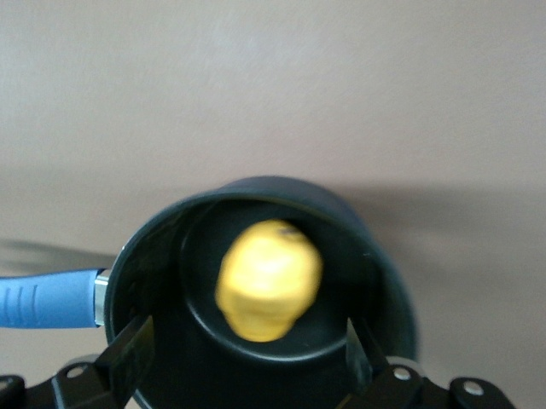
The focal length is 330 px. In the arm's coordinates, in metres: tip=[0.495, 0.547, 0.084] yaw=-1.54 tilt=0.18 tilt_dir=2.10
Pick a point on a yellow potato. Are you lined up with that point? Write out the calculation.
Yellow potato: pixel (270, 274)
Spot straight below the gripper: (266, 293)
Offset right in the image: about 0.002 m
Offset up in the image: about 0.011 m
Image right, in the arm's axes = (cos(yaw), sin(yaw)) = (cos(-1.54), sin(-1.54)) = (0.031, -1.000)
Image up, in the arm's axes = (-sin(yaw), cos(yaw)) = (1.000, 0.031)
Move = offset right * image right + offset up * image up = 0.002 * (0.031, -1.000) + 0.011 * (1.000, 0.031) = (0.011, -0.002) m
Goal = tip + move = (0.495, 0.547) + (0.011, -0.002) = (0.506, 0.545) m
Distance to move = sqrt(0.011^2 + (-0.002)^2) = 0.011 m
Lined up (within 0.02 m)? 0.011 < 0.02, so yes
